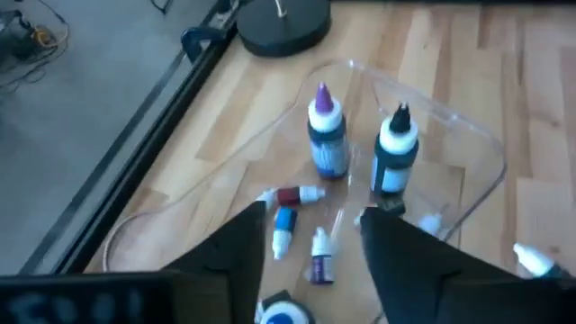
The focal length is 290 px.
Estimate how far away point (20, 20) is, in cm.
255.6
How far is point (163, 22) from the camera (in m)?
2.36
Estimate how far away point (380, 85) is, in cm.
37.7
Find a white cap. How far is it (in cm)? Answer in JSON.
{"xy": [536, 262], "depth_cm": 23.0}
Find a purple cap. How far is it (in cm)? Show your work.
Position in the image: (325, 104)
Endpoints: (324, 83), (324, 112)
Size in pixels = 112 - 83 = 29 px
Actual size: about 2.4 cm
Depth = focal length * actual size / size in pixels = 290 * 2.4 / 29 = 24.0 cm
